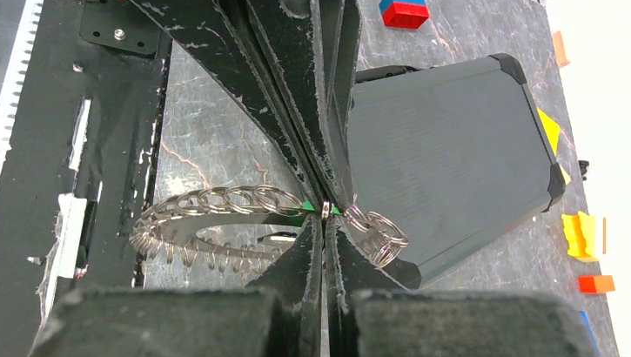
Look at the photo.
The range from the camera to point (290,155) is 12.4 centimetres.
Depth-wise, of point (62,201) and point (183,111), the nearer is point (62,201).
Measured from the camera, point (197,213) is 15.6 centimetres away.
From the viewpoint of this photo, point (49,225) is 32.9 centimetres away.
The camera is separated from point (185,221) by 16.3 centimetres.
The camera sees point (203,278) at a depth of 36.8 centimetres.
